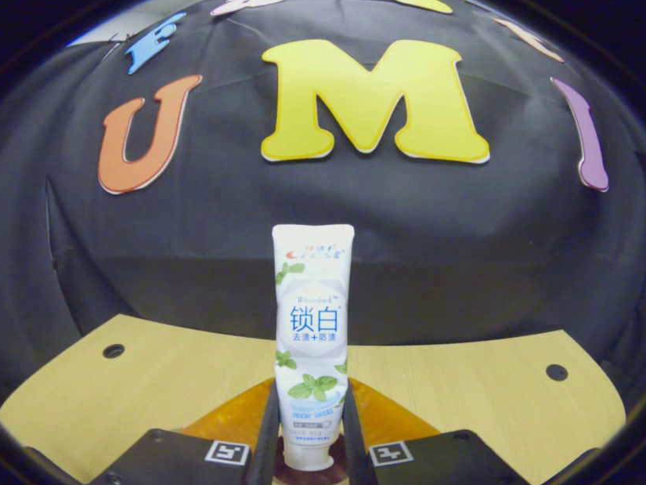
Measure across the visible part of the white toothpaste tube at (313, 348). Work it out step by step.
Real size: about 3.3 cm
Endpoints: (276, 348), (346, 348)
Apparent size = 346 - 276 = 70 px
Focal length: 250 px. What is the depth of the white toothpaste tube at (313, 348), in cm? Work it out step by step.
Depth = focal length * real size / apparent size = 250 * 3.3 / 70 = 11.8 cm
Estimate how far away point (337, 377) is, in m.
0.113
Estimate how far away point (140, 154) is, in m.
0.388
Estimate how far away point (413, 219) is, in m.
0.340
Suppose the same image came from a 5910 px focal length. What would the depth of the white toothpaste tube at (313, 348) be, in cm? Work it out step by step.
Depth = focal length * real size / apparent size = 5910 * 3.3 / 70 = 278.6 cm
